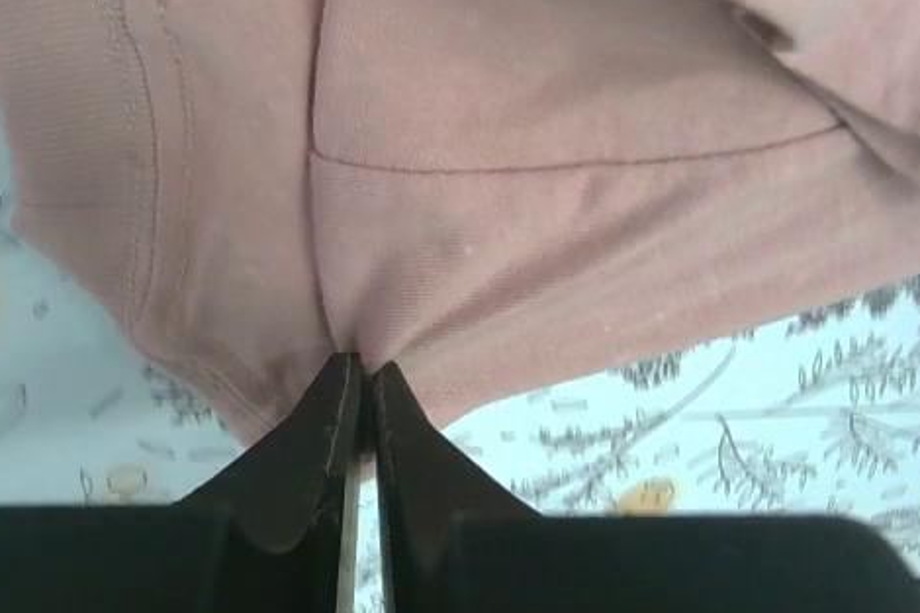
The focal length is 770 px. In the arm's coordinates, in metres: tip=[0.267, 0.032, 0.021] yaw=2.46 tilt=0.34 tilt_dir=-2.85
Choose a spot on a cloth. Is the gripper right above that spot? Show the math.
Cloth: pixel (506, 98)
Where the gripper would land: (354, 340)
Offset right in the picture ≈ 0.026 m
Offset up in the picture ≈ 0.052 m
Picture right, in the arm's axes = (cos(yaw), sin(yaw)) = (cos(2.46), sin(2.46)) = (-0.777, 0.630)
Picture up, in the arm's axes = (-sin(yaw), cos(yaw)) = (-0.630, -0.777)
Move = offset right × picture right + offset up × picture up = 0.026 × (-0.777, 0.630) + 0.052 × (-0.630, -0.777) = (-0.053, -0.024) m
Target = tip + move = (0.267, 0.032) + (-0.053, -0.024) = (0.214, 0.008) m
Length of the move = √((-0.053)² + (-0.024)²) = 0.058 m
Lined up (within 0.02 m)? 0.058 ≥ 0.02, so no
